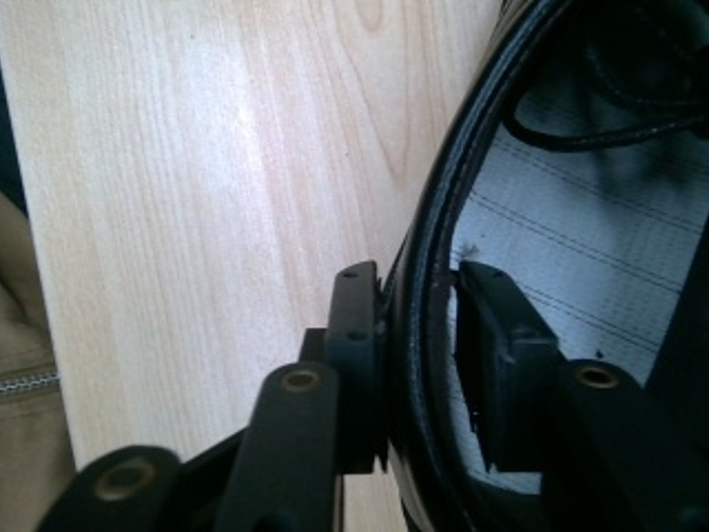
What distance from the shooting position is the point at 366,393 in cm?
7.5

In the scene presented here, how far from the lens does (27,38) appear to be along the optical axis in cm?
16.9

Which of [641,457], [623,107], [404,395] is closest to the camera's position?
[641,457]

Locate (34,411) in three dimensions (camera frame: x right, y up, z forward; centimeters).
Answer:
(-12.4, -5.6, 19.2)

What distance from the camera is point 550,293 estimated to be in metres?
0.14

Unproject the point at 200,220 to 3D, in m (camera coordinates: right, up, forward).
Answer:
(-0.050, 0.015, 0.161)

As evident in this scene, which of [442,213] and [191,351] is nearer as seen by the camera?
[442,213]

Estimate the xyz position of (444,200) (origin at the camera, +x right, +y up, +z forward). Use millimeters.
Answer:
(15, 11, 82)

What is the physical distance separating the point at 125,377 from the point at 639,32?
19.2cm

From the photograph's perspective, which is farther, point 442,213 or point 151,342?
point 151,342

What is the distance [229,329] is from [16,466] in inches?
4.14

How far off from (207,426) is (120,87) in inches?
4.58

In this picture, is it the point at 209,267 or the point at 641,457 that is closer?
the point at 641,457

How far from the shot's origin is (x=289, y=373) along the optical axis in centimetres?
7.1

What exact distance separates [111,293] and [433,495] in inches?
5.18

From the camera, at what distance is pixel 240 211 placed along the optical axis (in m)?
0.16

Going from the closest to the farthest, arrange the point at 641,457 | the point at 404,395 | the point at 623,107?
the point at 641,457 → the point at 404,395 → the point at 623,107

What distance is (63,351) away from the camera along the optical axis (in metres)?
0.17

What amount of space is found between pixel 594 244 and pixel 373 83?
0.278ft

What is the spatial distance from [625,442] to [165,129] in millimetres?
157

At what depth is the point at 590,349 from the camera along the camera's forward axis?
142 millimetres

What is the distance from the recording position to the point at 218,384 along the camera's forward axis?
0.16 m

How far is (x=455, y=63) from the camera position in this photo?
0.15 metres
